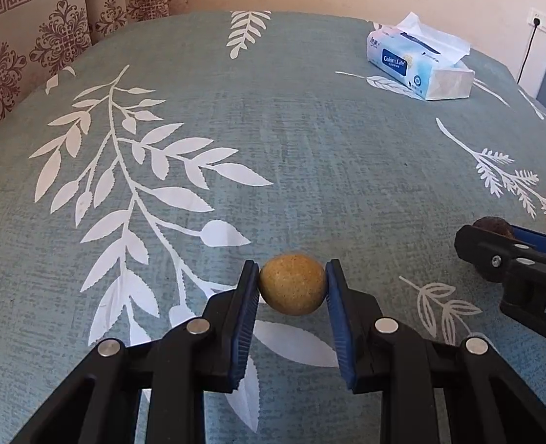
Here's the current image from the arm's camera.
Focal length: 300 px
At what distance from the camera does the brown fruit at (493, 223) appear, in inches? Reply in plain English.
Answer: The distance from the camera to the brown fruit at (493, 223) is 5.3 in.
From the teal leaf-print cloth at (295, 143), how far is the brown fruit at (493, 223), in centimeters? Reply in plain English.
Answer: The distance from the teal leaf-print cloth at (295, 143) to the brown fruit at (493, 223) is 15.4 cm.
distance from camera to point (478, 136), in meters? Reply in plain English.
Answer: Point (478, 136) lies at roughly 0.253 m from the camera.
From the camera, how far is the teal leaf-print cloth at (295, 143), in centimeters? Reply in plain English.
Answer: From where the picture was taken, the teal leaf-print cloth at (295, 143) is about 22.9 cm away.
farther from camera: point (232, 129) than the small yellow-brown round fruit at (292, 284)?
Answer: Yes
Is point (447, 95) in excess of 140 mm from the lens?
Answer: Yes
